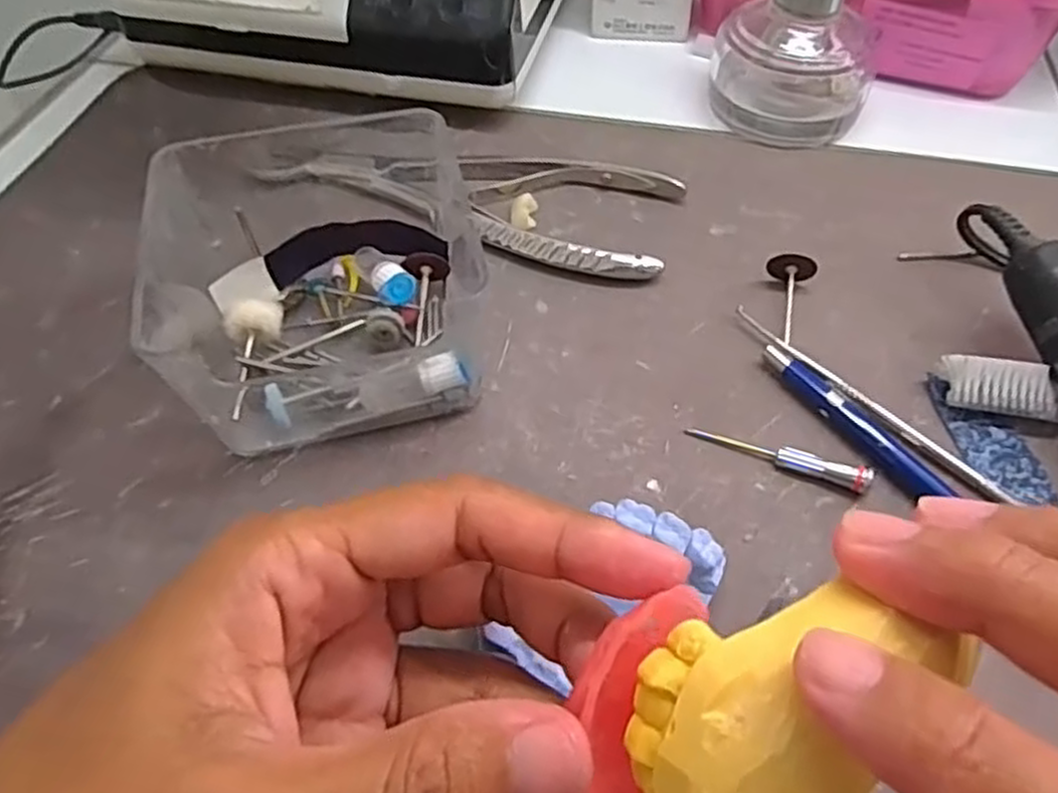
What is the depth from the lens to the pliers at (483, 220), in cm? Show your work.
Edge pixels: (251, 174), (665, 264)
Actual span across the line of sight ≈ 18.3 cm
Apparent span = √((665 − 251)² + (264 − 174)²) = 424 px
Focal length ≈ 770 px
Depth = focal length × actual span / apparent span = 770 × 18.3 / 424 = 33.2 cm
